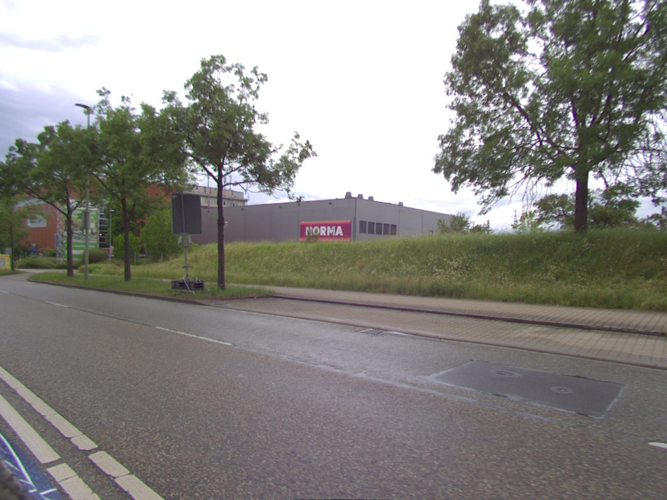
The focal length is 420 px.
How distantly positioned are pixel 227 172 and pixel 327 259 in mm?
8937

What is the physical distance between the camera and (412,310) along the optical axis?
1167 cm

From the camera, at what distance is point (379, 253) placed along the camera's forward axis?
873 inches

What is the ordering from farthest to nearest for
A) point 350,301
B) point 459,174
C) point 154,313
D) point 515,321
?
point 459,174, point 350,301, point 154,313, point 515,321

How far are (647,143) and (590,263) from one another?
14.1ft

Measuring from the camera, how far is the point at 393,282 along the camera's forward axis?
16141 millimetres

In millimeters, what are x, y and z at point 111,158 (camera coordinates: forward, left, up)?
(20551, 10827, 4318)

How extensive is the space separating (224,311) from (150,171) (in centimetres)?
722

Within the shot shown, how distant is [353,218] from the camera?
7115cm

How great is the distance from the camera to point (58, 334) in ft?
28.9

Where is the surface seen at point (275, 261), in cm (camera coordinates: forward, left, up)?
(2610, 358, -68)

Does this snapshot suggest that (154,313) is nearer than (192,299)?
Yes

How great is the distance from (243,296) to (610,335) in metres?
11.7

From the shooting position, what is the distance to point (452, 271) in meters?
16.8

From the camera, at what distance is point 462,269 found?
55.8 feet

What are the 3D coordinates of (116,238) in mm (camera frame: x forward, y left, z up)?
(65163, 33399, 1645)

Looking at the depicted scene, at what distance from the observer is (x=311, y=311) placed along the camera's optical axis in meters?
12.9

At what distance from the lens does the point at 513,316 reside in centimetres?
1011

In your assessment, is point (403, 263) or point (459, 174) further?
point (403, 263)

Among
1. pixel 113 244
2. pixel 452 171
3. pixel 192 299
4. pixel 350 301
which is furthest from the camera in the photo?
pixel 113 244

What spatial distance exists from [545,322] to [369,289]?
806cm

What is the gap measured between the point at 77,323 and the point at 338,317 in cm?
651

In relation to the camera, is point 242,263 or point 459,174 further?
point 242,263
